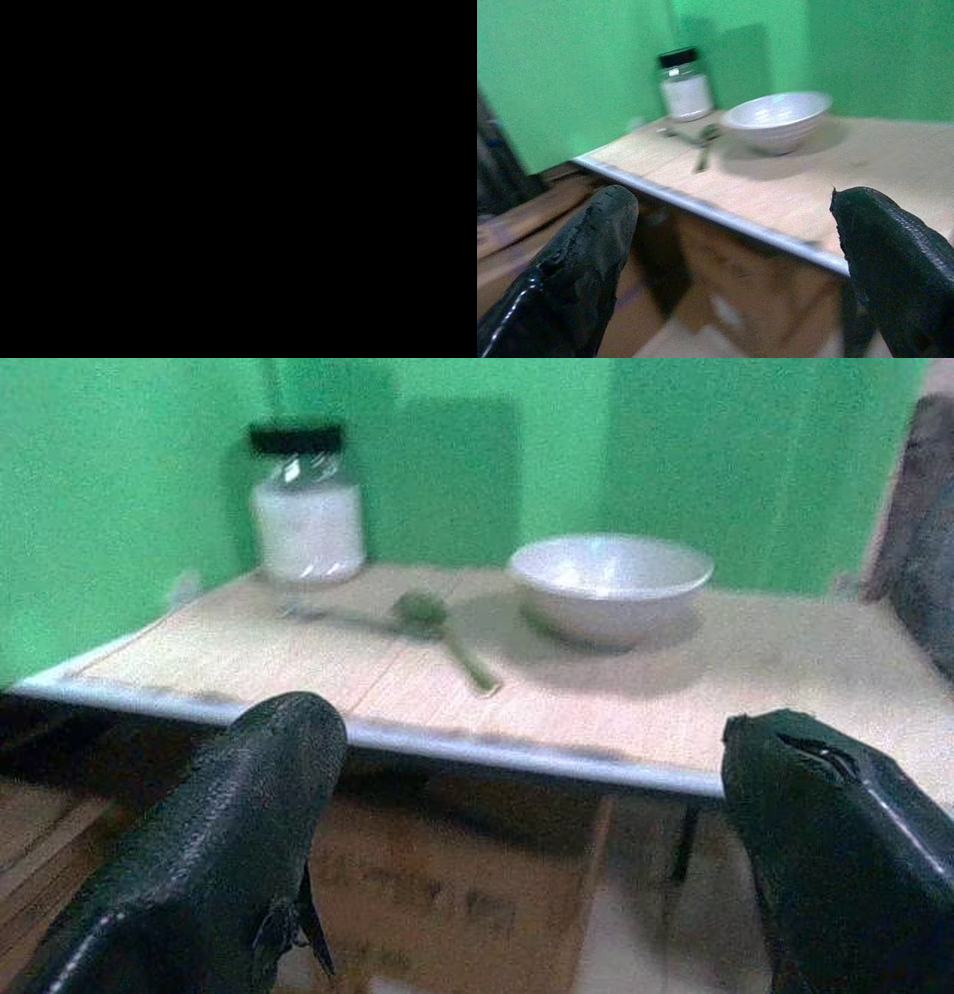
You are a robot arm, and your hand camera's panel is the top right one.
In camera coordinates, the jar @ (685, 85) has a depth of 68.9 cm.
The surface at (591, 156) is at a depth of 65.4 cm.
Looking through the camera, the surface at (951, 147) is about 37.2 cm away.
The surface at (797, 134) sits 40.9 cm from the camera.
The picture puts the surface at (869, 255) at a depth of 7.9 cm.
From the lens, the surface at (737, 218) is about 33.5 cm away.
